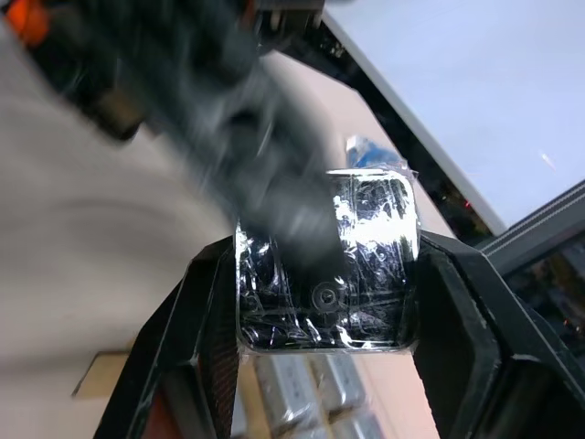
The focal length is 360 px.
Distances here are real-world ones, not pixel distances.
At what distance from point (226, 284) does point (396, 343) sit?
4.1cm

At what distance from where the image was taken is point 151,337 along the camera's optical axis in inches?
2.52

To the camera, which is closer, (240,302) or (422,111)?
(240,302)

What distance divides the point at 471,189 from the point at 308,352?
0.831m

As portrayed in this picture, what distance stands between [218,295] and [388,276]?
0.039 metres

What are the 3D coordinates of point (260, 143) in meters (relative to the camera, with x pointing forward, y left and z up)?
(0.072, 0.006, 0.015)

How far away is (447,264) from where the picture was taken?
0.074m

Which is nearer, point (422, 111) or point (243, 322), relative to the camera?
point (243, 322)

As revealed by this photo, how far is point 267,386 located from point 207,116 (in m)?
0.179

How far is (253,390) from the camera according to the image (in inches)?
7.89

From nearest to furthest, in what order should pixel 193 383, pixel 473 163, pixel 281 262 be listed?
pixel 193 383 → pixel 281 262 → pixel 473 163

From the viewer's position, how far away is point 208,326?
0.212ft

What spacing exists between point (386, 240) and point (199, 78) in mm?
53

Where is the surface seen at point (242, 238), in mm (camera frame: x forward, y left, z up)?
(82, 10, -5)

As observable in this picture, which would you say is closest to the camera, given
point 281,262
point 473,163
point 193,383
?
point 193,383

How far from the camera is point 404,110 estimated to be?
0.901 m

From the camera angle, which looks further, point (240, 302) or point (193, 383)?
point (240, 302)

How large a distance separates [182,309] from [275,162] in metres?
0.034

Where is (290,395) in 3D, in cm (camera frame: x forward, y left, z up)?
(20.3, -0.1, -10.1)

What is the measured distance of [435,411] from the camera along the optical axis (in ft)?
0.237

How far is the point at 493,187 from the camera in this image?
0.785 metres

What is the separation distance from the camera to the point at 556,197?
0.723 m

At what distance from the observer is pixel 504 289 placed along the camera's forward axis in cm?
6.5
